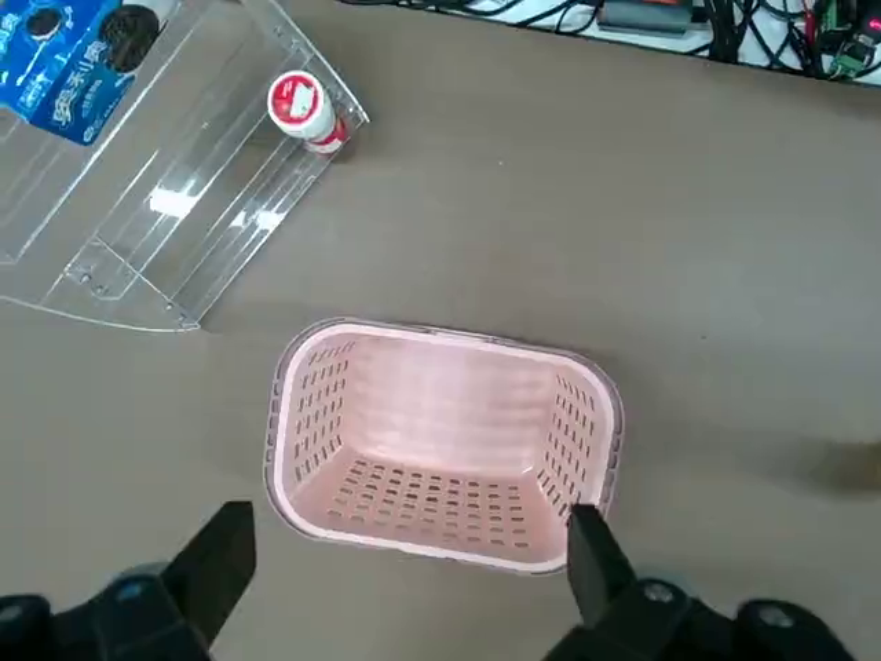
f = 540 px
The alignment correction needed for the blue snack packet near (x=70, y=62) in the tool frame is 24.5 cm to the left and 20.8 cm up.
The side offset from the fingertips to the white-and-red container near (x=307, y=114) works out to 12.1 cm to the left.
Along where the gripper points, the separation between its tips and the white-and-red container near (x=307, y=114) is 35.5 cm.
